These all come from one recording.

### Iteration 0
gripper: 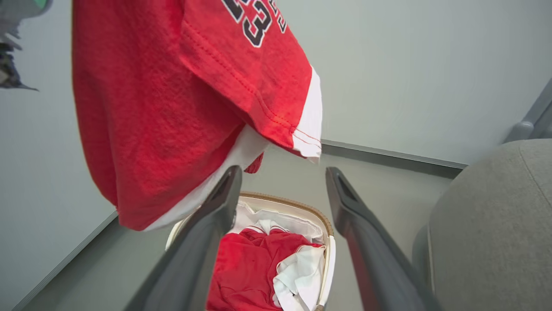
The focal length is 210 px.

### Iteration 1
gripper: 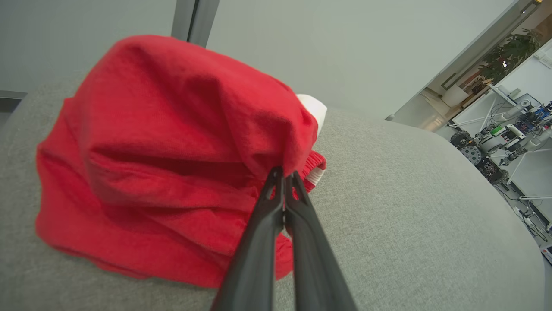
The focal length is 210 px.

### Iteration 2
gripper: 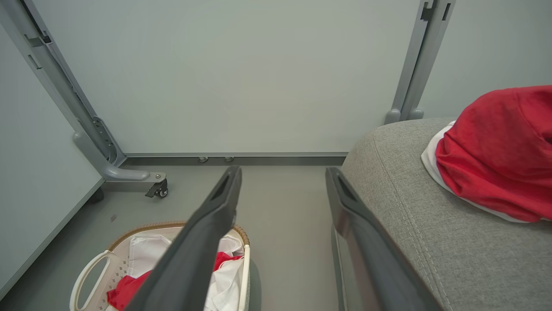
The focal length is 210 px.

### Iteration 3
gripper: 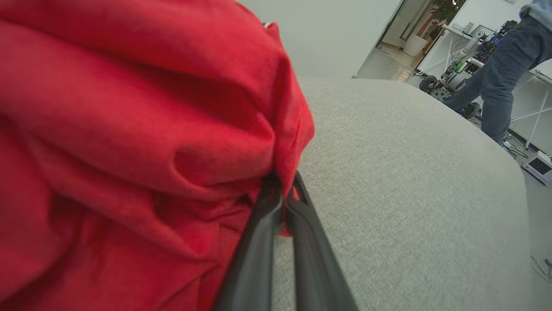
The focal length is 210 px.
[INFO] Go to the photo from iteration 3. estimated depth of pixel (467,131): 51.8 cm.
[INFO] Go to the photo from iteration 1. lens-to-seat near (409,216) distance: 26.6 cm.
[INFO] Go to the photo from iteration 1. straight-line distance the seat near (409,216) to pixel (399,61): 71.4 cm.
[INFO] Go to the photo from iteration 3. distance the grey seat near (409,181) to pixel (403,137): 11.8 cm.
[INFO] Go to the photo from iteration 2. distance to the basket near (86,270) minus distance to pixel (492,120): 17.3 cm.
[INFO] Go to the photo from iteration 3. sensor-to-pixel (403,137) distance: 34.5 cm.
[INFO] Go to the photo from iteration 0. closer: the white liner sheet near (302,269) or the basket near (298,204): The white liner sheet.
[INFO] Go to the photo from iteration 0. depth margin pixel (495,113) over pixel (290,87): 32.4 cm.
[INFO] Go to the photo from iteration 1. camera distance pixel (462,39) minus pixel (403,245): 56.2 cm.
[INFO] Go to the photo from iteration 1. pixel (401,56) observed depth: 75.0 cm.
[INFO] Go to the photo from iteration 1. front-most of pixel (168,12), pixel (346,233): Pixel (346,233).
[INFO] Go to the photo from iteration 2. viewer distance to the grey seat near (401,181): 26.8 cm.
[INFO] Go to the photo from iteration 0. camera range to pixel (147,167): 13.4 cm.
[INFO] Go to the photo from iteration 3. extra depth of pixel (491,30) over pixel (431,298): 231.0 cm.
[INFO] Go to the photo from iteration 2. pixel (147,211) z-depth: 67.0 cm.
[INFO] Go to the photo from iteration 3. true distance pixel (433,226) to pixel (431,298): 8.0 cm.
